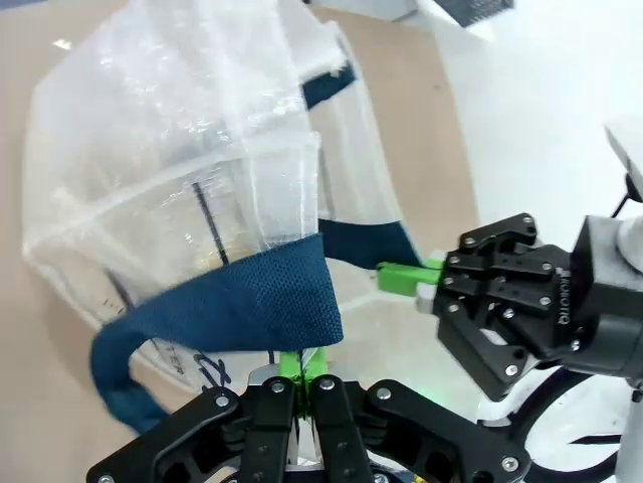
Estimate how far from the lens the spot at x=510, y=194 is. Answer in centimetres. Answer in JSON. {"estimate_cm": 116}
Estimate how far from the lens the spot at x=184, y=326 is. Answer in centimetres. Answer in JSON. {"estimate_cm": 14}
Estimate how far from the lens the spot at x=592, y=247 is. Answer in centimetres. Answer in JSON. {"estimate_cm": 14}
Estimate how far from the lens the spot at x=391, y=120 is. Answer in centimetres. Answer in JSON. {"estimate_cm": 59}
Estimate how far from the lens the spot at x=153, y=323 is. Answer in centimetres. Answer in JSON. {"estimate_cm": 14}
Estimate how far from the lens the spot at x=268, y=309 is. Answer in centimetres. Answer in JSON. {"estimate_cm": 13}
